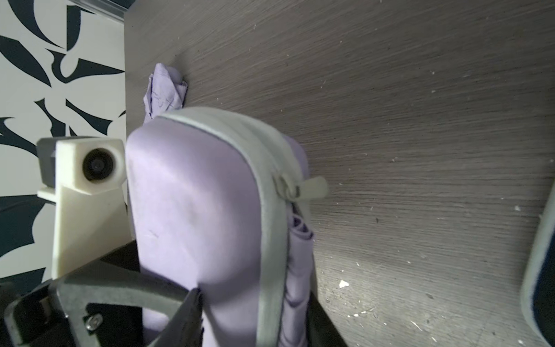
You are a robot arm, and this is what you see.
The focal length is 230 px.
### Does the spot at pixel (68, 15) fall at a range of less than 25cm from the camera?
Nope

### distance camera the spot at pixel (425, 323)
About 21.0cm

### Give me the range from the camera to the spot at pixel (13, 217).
About 46.1cm

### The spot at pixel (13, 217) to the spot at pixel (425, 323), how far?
About 75.2cm

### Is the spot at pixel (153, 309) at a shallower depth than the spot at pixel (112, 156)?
Yep

